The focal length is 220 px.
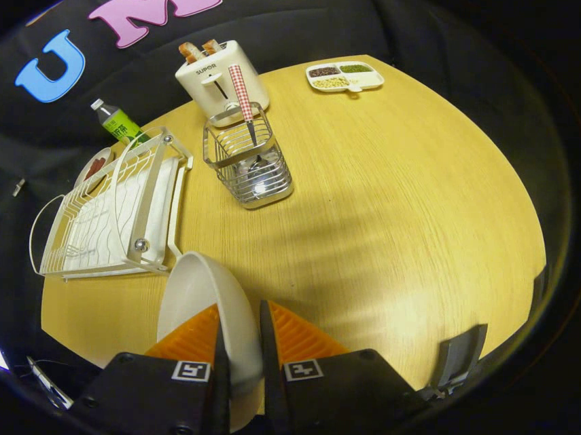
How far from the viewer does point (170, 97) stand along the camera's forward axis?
53.9 cm

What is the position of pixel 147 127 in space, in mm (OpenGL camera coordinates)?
(-416, 319, -520)

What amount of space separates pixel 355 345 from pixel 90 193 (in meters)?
0.711

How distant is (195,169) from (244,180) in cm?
16.2

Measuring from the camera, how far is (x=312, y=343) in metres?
0.091

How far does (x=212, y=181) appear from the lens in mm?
316

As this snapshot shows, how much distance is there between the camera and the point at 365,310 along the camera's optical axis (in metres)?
0.173

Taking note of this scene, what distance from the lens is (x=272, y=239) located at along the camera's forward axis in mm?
241

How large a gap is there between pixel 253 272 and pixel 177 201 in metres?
0.162

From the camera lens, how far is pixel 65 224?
0.402 metres

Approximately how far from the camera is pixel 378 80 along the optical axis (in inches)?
13.26

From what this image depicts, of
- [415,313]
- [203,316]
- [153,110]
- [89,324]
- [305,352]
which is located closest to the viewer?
[305,352]

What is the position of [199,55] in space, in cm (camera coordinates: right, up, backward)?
(-14.9, 35.7, -28.4)

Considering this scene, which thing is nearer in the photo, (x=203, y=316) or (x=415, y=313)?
(x=203, y=316)

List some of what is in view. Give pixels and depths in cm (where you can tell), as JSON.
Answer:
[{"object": "green bottle", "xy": [119, 123], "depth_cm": 33.7}, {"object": "wire basket", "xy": [253, 167]}, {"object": "toaster", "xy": [219, 79], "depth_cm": 27.3}, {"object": "plate", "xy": [205, 302]}, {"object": "divided tray", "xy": [346, 77], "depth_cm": 35.5}, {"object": "round wooden table", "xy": [384, 187], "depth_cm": 23.4}]

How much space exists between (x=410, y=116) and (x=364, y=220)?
0.748 ft

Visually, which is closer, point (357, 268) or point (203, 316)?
point (203, 316)

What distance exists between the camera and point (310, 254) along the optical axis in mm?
219
